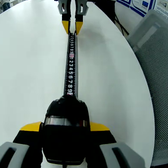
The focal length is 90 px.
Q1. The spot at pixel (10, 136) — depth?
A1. ~0.108m

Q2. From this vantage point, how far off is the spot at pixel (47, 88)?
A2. ~0.170m

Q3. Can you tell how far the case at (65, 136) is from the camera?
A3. ~0.063m

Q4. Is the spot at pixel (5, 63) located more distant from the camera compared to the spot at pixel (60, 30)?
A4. No

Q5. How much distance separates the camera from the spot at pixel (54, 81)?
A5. ~0.178m

